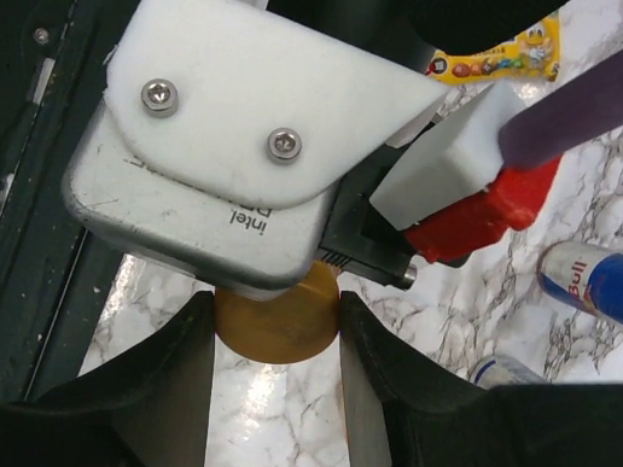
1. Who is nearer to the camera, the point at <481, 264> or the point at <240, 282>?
point at <240, 282>
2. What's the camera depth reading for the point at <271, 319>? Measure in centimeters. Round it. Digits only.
14
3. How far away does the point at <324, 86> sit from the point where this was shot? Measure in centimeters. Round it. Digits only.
8
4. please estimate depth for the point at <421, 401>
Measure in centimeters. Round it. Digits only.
7
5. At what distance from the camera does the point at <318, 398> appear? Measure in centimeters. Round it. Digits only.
41
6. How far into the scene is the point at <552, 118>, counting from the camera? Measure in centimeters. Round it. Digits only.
5
